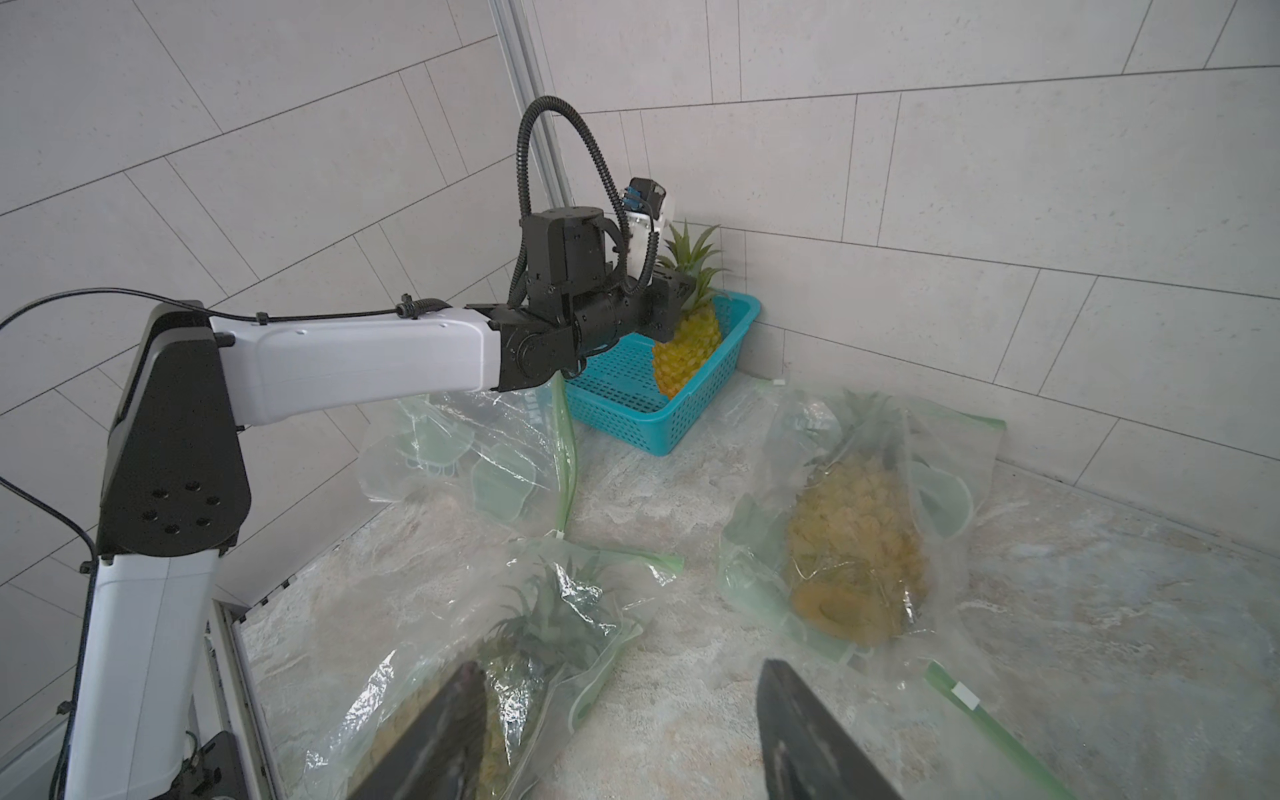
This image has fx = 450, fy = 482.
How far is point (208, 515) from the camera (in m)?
0.266
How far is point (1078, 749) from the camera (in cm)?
32.5
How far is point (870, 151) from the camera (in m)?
0.416
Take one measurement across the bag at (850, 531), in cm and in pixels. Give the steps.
True size ≈ 24.5 cm
Opposite edges: (818, 653), (888, 395)
Apparent size = √((888 - 818)² + (653 - 395)²) = 267 px
